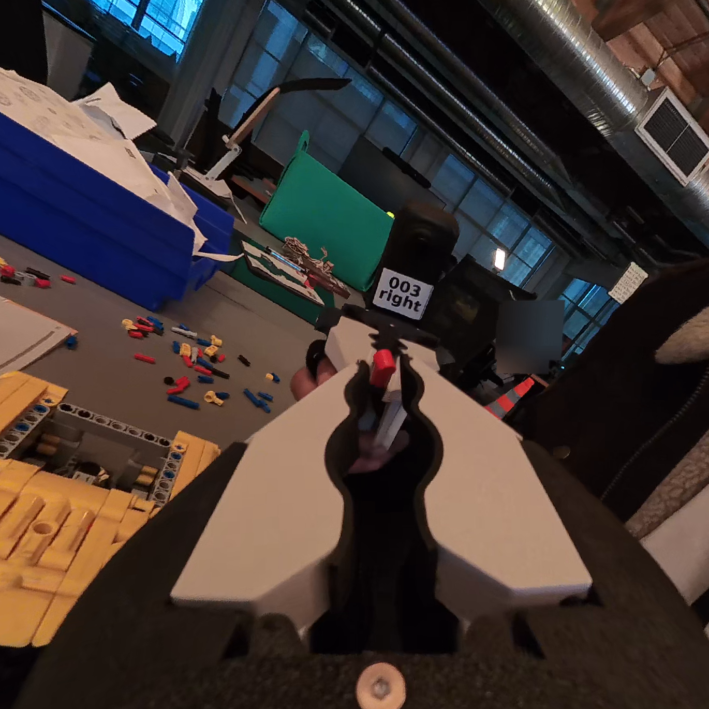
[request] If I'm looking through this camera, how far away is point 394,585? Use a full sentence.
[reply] Seen from the camera, point 394,585 lies at a depth of 26.5 centimetres.
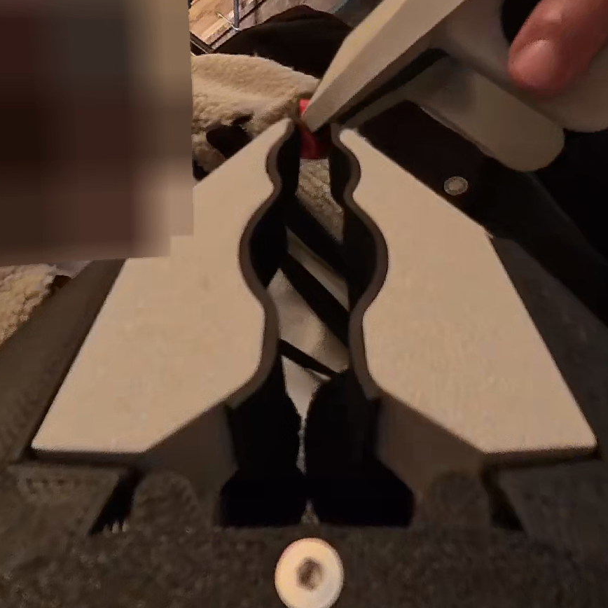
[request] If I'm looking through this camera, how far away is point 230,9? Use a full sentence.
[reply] Seen from the camera, point 230,9 lies at a depth of 431.4 centimetres.
